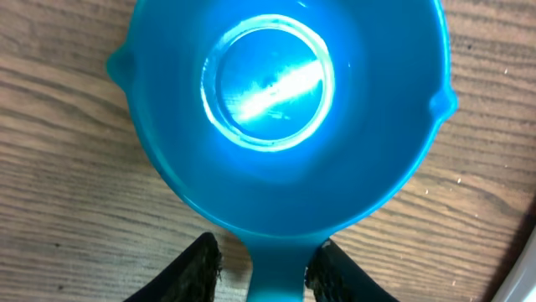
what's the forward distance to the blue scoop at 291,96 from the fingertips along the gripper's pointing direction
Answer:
about 1.5in
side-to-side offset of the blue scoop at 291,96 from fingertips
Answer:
right 0.4in
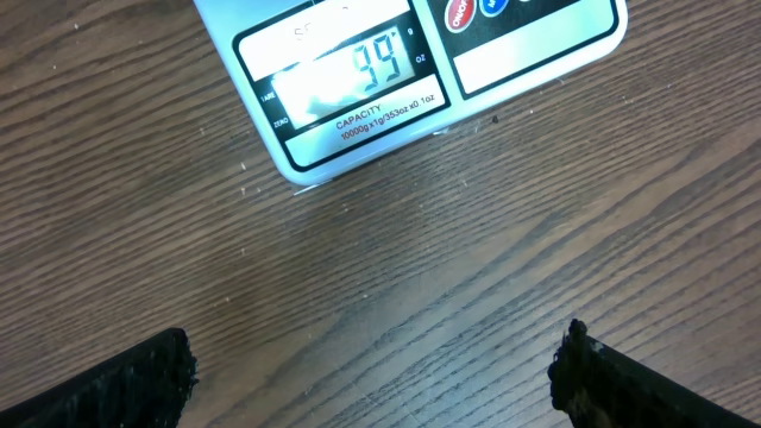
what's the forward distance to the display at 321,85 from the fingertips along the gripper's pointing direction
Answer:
about 3.3in
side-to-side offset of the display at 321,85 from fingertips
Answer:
left 0.9in
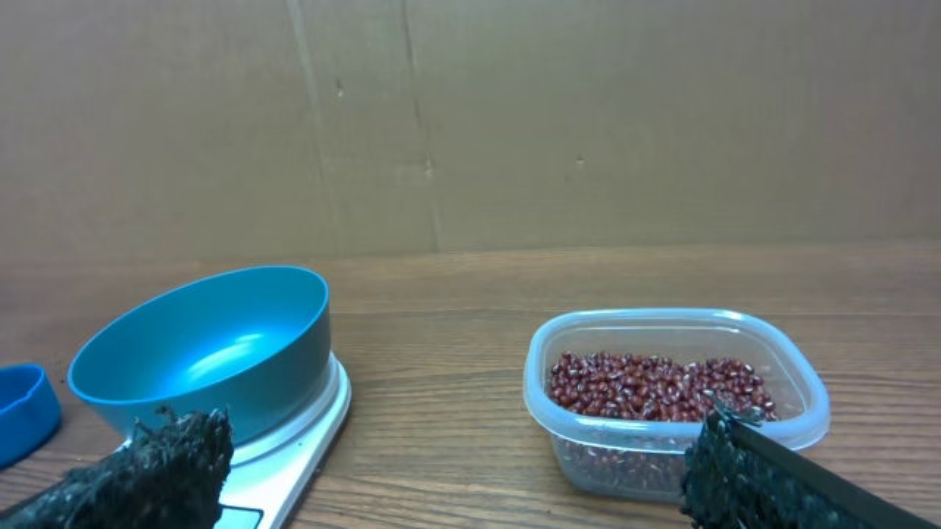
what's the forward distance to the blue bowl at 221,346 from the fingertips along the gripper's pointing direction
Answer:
about 10.3in
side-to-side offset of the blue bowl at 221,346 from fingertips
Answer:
left 8.3in
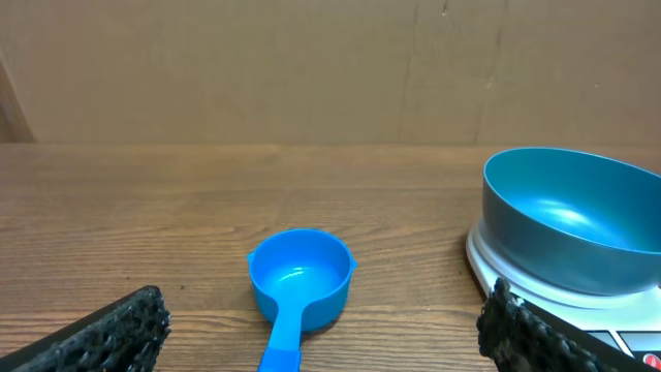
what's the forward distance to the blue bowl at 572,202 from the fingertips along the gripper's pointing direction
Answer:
about 9.6in
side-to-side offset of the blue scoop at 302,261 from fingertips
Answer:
left 1.1in
